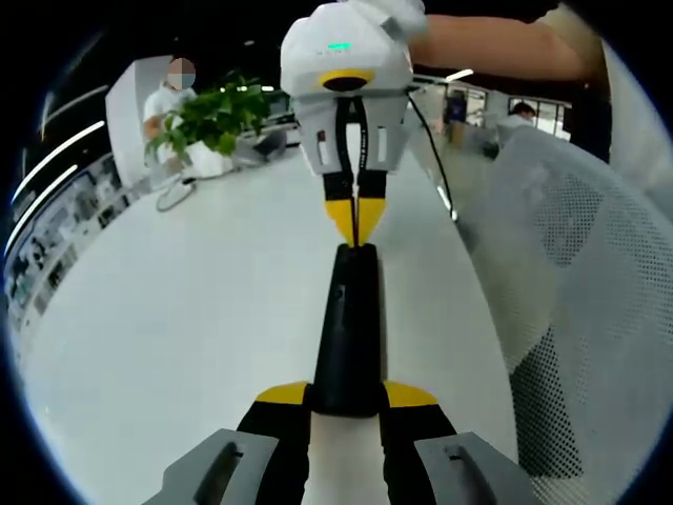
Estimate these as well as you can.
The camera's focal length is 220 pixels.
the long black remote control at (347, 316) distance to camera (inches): 6
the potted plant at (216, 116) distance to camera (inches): 15
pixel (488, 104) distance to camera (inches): 82
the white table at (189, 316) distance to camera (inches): 7
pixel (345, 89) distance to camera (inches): 4
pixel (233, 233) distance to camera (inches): 11
